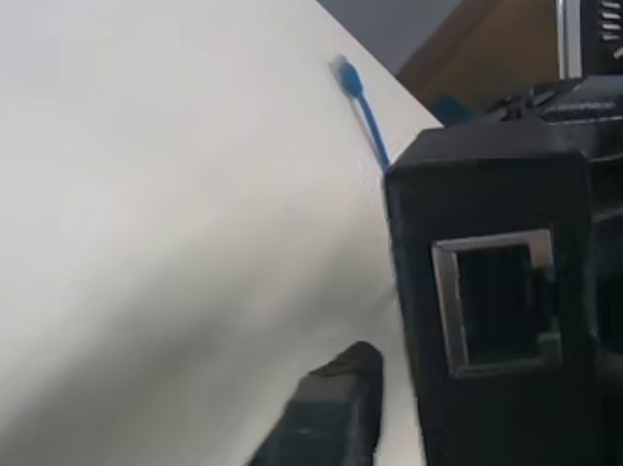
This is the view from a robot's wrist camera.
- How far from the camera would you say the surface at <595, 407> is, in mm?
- 77 mm
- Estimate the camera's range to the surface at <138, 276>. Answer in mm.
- 248 mm
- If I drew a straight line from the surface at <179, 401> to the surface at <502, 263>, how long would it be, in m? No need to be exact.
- 0.16 m
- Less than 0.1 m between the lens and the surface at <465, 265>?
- yes
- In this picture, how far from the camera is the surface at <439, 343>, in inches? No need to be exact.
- 3 in
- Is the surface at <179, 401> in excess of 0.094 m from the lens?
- yes
